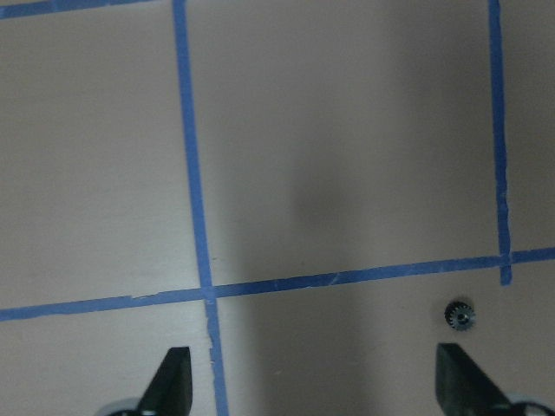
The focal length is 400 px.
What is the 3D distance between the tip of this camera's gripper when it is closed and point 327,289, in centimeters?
17.3

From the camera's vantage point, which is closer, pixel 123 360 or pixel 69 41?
pixel 69 41

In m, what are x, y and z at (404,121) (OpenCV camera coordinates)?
(0.099, -0.070, 0.320)

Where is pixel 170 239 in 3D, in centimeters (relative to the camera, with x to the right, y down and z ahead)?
(-8.9, 2.5, 32.8)

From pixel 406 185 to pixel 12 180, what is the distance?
0.318 meters

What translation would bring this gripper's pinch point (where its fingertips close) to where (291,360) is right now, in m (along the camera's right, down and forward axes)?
(-0.002, 0.069, 0.176)

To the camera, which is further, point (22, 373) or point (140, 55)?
point (22, 373)

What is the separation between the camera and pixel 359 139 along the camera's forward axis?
321 millimetres

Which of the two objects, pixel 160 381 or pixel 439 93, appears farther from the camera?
pixel 439 93

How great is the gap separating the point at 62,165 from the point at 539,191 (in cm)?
38.5

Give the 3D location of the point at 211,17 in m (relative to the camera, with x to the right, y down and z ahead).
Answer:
(-0.054, -0.150, 0.314)

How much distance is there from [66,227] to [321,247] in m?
0.209

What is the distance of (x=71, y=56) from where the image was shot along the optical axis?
317 millimetres

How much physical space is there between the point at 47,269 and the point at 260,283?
6.93 inches

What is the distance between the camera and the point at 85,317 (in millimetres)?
334

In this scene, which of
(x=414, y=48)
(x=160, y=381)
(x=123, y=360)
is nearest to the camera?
(x=160, y=381)

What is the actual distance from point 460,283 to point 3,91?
400 mm

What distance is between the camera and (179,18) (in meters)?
0.314

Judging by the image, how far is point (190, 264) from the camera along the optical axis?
33.0 centimetres

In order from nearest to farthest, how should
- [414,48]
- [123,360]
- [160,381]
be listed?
[160,381]
[414,48]
[123,360]

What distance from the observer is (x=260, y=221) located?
32.7 centimetres

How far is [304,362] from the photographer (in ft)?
1.102

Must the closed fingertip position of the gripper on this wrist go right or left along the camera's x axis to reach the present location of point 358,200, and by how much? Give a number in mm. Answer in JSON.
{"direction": "right", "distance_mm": 51}

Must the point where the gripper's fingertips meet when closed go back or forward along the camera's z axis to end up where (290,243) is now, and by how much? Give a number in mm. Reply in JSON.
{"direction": "forward", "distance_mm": 168}

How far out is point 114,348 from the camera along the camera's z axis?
1.101 ft

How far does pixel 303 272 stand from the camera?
1.082 feet

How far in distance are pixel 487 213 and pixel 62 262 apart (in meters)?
0.349
